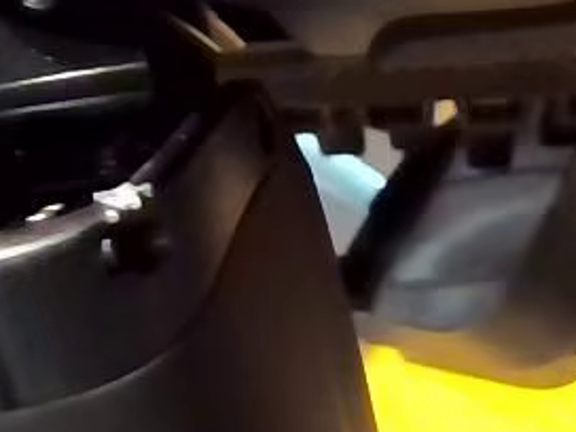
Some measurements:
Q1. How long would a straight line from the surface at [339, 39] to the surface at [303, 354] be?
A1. Estimated: 1.4 inches.

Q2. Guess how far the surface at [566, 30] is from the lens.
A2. That's 2.4 inches.

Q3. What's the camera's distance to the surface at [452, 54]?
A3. The depth is 2.6 inches.

